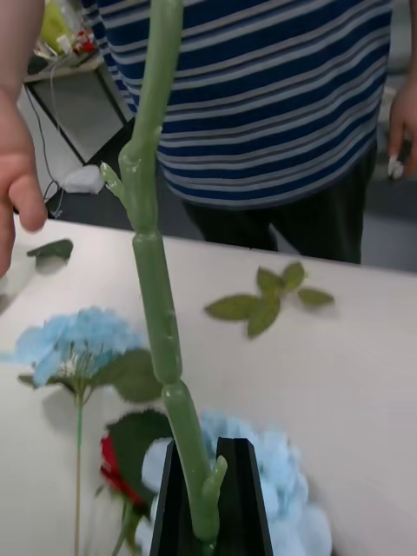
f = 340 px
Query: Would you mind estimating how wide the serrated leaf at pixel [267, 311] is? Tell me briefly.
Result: Around 2.8 cm across.
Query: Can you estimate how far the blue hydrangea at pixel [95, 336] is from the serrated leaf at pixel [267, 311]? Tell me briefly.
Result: 20.2 cm
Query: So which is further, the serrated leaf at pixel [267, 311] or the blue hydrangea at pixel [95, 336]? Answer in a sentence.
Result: The farther one is the serrated leaf.
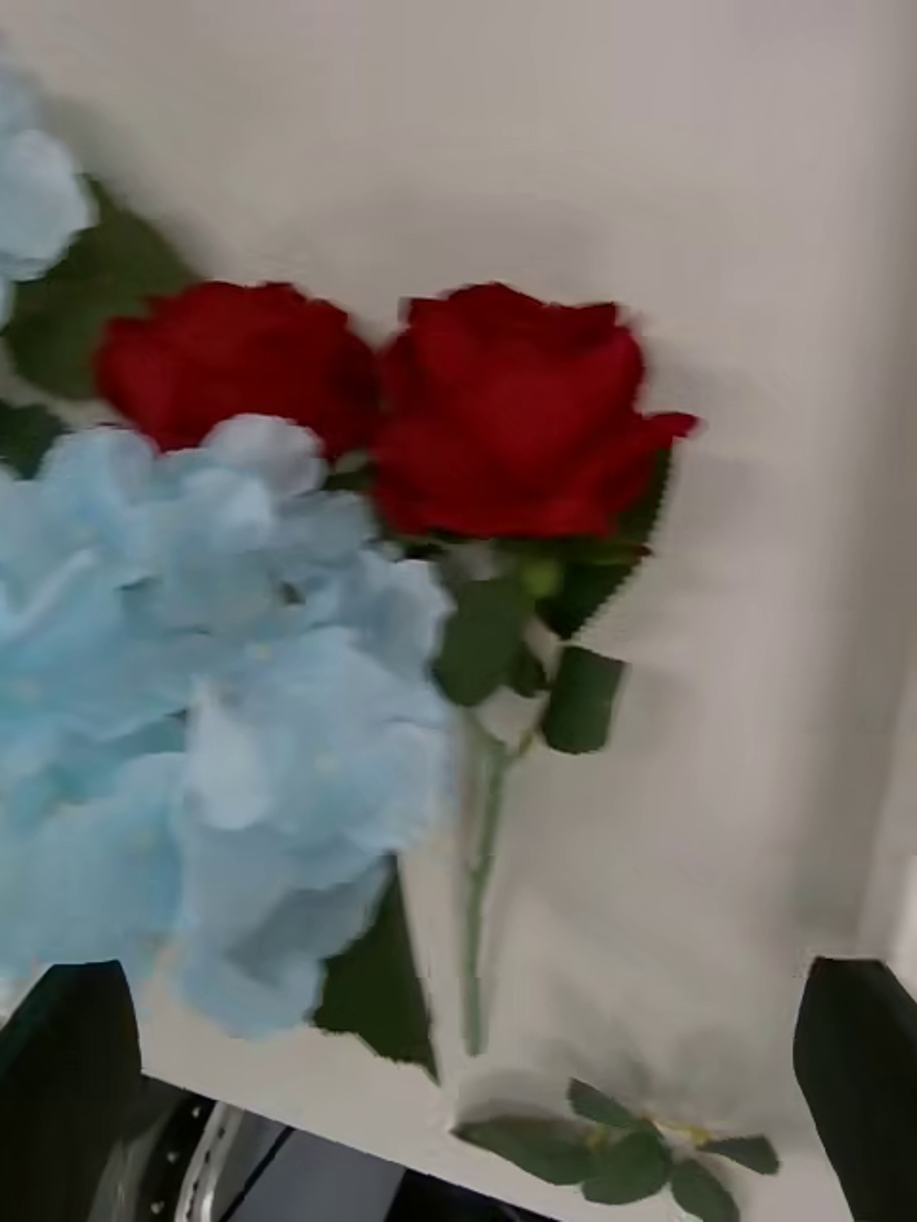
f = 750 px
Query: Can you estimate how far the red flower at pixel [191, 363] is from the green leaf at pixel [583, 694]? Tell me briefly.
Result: 15.2 cm
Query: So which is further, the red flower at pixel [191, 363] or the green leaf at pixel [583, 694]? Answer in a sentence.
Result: The farther one is the green leaf.
